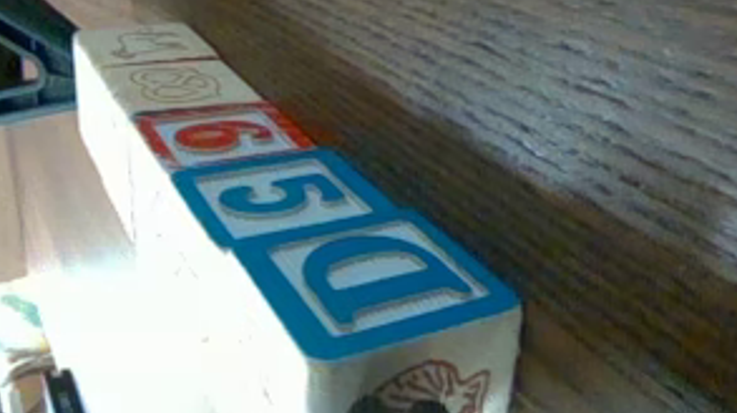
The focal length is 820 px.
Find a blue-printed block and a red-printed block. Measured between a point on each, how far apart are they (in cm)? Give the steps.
Blue-printed block: pixel (265, 195), depth ≈ 13.2 cm
Red-printed block: pixel (242, 129), depth ≈ 15.9 cm
Gap in the image plane ≈ 1.4 cm
Depth gap = 15.9 - 13.2 = 2.7 cm
Straight-line distance = √(gap in the image plane² + depth gap²) = √(1.4² + 2.7²) = 3.0 cm
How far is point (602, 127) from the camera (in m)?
0.09
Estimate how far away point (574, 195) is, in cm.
9.5
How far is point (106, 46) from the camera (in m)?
0.20
